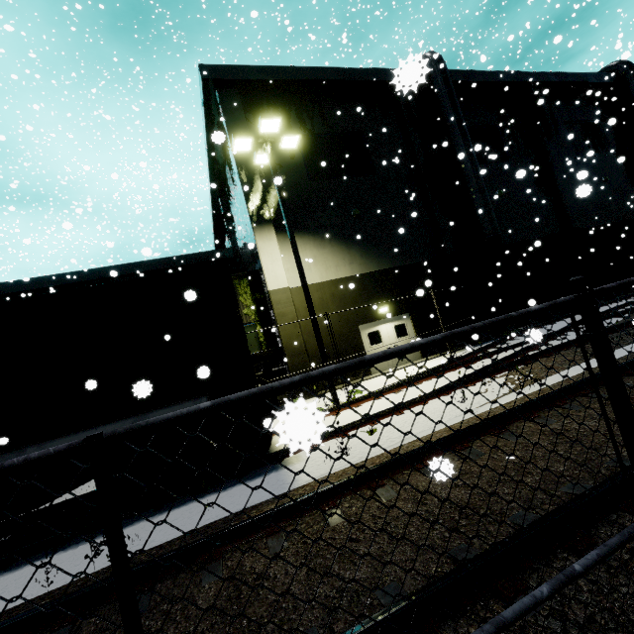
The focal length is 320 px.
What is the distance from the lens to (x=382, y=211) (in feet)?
55.9

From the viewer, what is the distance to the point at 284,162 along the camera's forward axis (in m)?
15.9

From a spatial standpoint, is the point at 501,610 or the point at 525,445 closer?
the point at 501,610

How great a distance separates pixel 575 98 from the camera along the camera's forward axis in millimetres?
23219

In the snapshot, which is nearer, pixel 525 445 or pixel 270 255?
pixel 525 445

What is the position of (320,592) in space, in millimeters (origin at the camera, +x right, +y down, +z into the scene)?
(30, 2390, 2746)

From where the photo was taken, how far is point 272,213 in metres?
15.3

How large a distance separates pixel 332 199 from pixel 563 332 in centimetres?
1153

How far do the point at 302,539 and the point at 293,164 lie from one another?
1609 cm

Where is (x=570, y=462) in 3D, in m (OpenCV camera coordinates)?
(2.95, 1.69, 3.69)

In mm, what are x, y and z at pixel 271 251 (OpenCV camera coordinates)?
(-2055, -3004, 14453)

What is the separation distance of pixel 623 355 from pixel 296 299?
36.9ft

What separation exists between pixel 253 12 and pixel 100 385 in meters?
8.28

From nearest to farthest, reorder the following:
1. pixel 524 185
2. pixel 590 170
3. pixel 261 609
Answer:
pixel 261 609 → pixel 524 185 → pixel 590 170

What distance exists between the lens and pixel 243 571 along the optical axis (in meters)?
3.30

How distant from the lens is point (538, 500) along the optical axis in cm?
317

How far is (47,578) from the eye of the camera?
3.90 meters

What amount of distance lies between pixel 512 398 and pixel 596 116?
2892 centimetres

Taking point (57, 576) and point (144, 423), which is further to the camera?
point (57, 576)

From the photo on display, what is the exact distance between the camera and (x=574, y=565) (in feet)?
4.18

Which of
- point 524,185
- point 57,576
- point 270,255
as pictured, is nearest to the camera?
point 57,576

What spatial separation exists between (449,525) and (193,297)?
4.32 meters

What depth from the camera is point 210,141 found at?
18.3m
